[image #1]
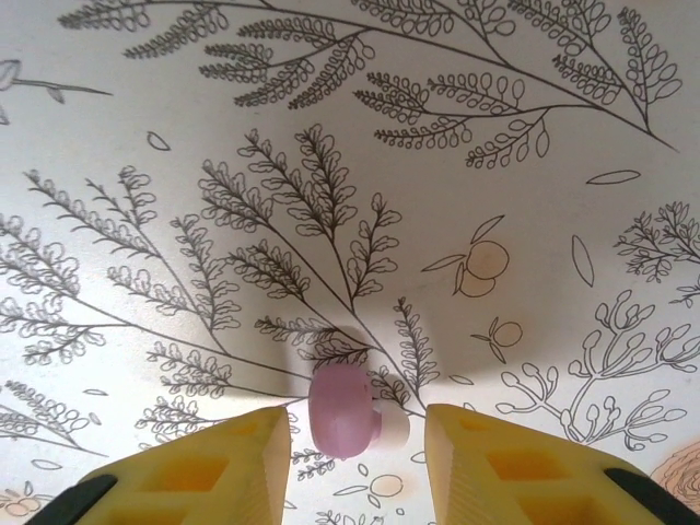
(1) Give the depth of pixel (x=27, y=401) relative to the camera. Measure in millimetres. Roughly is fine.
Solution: 97
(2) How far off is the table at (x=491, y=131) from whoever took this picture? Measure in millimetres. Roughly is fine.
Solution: 80
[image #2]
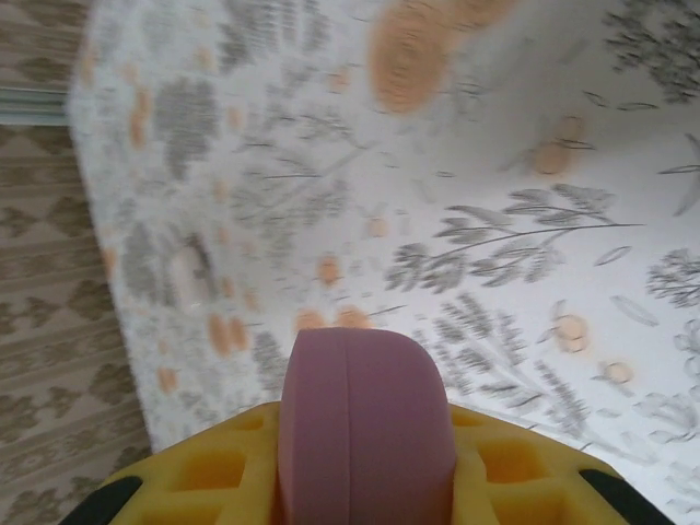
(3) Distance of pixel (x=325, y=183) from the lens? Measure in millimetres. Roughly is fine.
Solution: 236
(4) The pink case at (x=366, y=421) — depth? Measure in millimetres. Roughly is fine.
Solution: 62
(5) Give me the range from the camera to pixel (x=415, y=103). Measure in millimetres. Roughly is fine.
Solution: 183
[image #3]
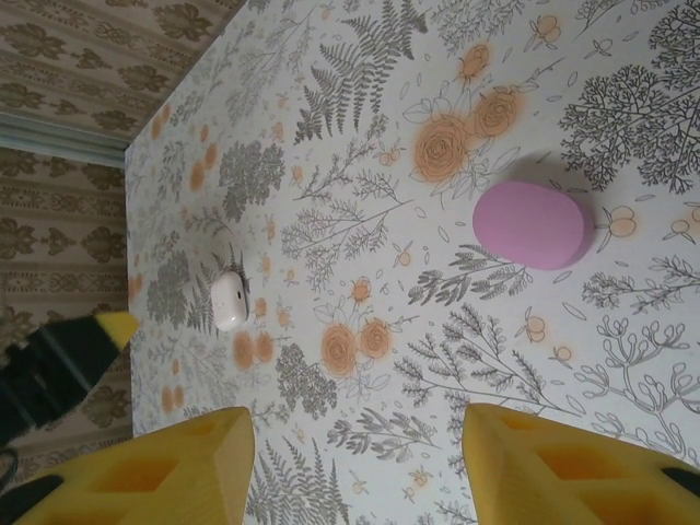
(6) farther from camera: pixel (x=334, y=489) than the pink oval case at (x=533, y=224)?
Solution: yes
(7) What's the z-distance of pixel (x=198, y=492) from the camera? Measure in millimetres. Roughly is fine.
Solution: 64
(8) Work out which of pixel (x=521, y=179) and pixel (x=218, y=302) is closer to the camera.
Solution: pixel (x=521, y=179)
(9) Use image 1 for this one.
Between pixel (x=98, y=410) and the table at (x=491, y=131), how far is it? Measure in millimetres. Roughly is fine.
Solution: 106
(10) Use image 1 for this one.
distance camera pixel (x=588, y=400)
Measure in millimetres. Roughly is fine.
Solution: 110
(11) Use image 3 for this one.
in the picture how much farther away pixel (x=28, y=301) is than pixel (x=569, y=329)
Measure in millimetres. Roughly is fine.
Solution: 457
